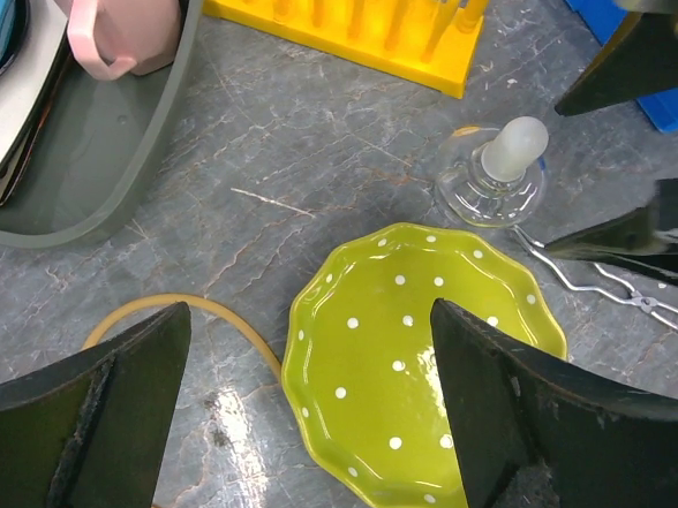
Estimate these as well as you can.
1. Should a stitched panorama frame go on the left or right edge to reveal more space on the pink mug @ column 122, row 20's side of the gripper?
left
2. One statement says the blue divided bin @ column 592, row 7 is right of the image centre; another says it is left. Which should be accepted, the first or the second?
the first
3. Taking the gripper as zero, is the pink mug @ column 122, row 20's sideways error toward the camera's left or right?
left
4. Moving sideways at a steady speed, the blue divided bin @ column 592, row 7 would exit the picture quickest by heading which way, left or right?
right
